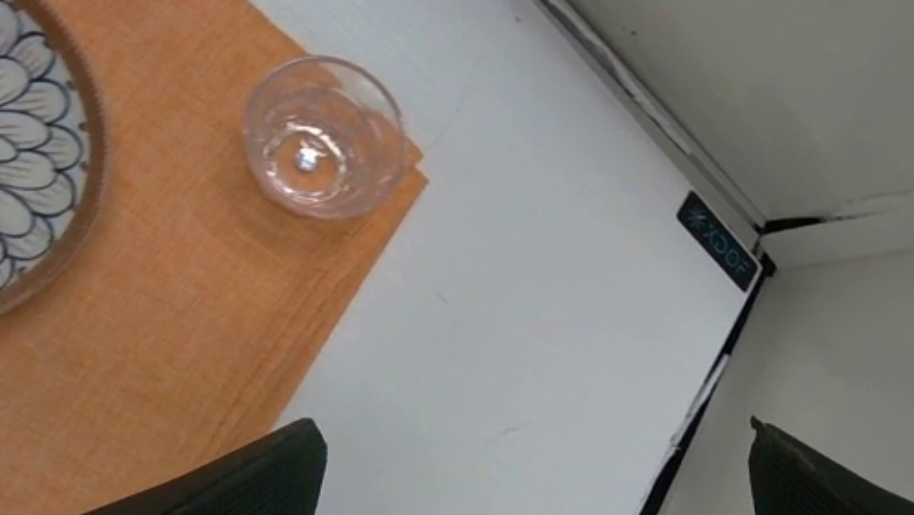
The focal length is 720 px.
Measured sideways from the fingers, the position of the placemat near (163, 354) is 225 mm left.
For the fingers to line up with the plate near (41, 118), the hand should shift 269 mm left.
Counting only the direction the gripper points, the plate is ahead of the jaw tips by 247 mm.
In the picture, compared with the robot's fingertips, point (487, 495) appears lower.
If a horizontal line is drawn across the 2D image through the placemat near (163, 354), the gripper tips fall below it.
